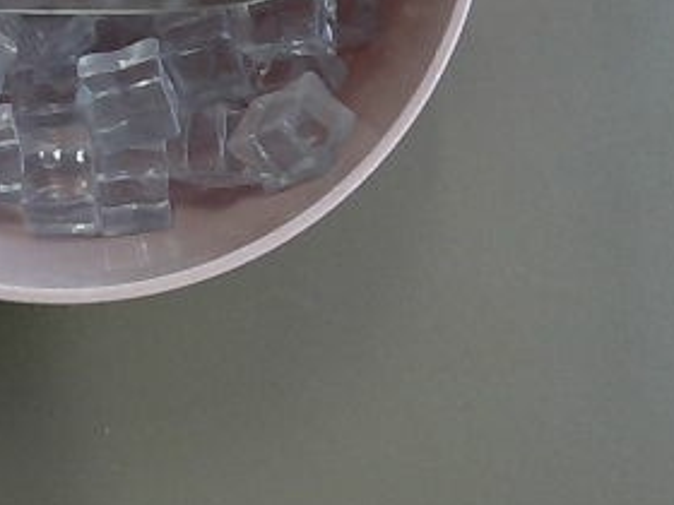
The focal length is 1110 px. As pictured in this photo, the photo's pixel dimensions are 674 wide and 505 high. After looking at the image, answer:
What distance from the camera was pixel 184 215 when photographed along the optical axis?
0.304m

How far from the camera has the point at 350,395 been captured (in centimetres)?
35.5

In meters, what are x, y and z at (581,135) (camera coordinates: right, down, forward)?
(0.078, -0.037, 0.363)

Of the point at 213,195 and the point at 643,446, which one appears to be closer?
the point at 213,195

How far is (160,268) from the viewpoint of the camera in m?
0.268

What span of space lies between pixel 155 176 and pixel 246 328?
0.072m

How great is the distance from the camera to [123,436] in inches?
13.67

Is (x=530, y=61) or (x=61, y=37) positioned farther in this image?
(x=530, y=61)

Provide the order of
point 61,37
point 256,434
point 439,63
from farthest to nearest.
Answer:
point 256,434
point 61,37
point 439,63

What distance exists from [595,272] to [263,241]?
14.4 centimetres

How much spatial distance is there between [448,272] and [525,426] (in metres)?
0.055

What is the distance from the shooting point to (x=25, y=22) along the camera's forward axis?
0.927ft

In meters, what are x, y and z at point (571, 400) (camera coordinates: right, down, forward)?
(0.074, 0.047, 0.363)

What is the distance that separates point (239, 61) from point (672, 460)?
19.4 cm

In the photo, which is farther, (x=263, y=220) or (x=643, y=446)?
(x=643, y=446)

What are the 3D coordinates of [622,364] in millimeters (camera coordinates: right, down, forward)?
(91, 36, 365)

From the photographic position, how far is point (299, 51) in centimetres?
28.9

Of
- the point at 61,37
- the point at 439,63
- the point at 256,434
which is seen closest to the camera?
the point at 439,63

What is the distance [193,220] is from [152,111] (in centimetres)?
3.2

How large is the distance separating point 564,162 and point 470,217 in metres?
0.035

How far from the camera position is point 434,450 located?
1.177 feet

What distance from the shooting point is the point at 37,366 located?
344 mm

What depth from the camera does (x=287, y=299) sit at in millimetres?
353
